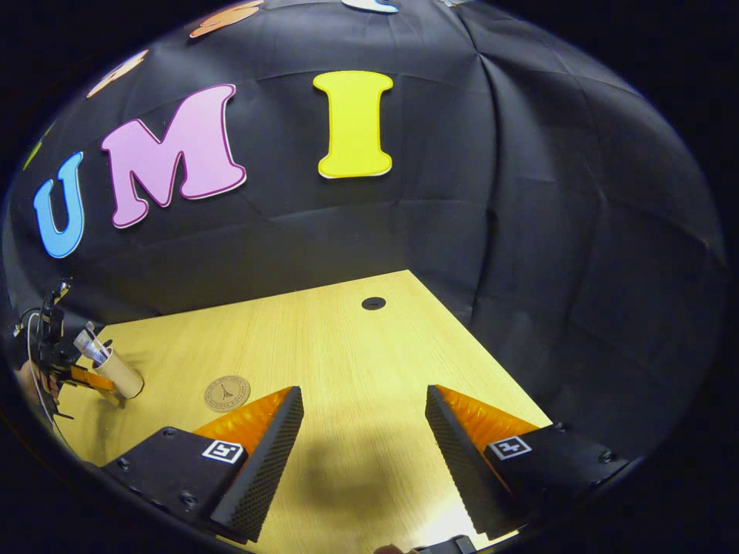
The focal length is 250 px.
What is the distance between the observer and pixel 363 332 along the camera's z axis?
44.0 centimetres

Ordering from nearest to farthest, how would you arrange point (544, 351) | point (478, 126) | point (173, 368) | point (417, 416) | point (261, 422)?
point (261, 422), point (417, 416), point (173, 368), point (478, 126), point (544, 351)

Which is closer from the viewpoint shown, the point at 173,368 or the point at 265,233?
the point at 173,368

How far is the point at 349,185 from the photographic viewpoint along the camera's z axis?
0.506 metres

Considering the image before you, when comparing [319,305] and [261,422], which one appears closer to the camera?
[261,422]

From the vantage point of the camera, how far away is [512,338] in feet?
2.005

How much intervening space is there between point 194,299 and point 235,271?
17.3cm

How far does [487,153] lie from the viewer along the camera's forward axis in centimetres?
52.9

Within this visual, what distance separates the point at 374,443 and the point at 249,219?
20.46 inches

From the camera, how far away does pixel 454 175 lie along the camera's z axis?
54.8 centimetres

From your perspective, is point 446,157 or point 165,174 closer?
point 165,174

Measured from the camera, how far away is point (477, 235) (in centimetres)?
64.8

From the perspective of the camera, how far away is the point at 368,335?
0.429 metres

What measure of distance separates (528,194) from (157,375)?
0.946 m

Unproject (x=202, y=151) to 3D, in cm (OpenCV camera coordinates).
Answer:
(-33.8, -30.1, 36.0)

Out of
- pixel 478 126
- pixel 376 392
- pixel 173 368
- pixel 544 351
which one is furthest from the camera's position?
pixel 544 351

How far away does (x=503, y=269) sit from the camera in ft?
1.956

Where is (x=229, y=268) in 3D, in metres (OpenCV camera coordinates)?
(-0.341, -0.025, 0.535)

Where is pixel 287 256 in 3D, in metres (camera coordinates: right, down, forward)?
(-0.193, -0.056, 0.562)

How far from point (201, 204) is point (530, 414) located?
28.11 inches

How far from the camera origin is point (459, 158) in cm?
52.6

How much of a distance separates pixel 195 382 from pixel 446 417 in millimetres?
425

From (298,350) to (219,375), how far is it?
15.5 cm
